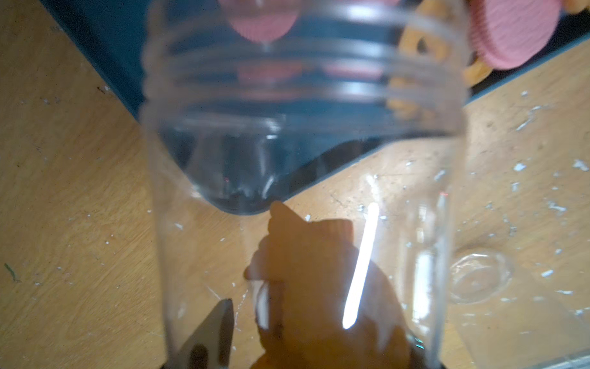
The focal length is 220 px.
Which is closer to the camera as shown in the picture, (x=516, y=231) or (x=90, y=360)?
(x=516, y=231)

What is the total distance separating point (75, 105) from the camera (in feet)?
0.448

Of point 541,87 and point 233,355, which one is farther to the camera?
point 541,87

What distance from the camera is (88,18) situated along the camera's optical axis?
0.115 meters

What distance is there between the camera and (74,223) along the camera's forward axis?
17.3cm

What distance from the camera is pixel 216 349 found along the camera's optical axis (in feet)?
0.216

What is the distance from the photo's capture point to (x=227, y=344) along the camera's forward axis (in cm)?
7.1

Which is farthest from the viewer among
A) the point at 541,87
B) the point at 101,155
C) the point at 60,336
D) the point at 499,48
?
the point at 60,336

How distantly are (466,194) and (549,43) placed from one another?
0.281 feet

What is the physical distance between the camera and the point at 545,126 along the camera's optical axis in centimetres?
13.1

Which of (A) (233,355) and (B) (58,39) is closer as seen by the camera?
(A) (233,355)

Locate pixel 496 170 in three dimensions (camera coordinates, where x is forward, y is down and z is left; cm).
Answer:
(14.3, -0.9, -13.6)

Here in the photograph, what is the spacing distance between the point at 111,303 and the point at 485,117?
1.106ft

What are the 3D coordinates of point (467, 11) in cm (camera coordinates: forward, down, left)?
(10.2, -7.6, -8.1)

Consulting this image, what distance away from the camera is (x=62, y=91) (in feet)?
0.438

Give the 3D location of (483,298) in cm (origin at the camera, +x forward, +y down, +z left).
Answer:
(19.0, 9.7, -17.1)

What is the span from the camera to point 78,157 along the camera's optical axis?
0.150 m

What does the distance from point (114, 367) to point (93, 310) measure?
0.096m

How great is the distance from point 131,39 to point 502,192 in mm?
248

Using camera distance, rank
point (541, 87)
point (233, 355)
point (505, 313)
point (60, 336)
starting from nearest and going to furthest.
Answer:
point (233, 355) < point (541, 87) < point (505, 313) < point (60, 336)

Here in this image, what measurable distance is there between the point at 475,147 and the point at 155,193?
221 mm

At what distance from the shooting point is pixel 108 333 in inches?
9.01

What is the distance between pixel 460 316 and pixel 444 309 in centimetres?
2.8
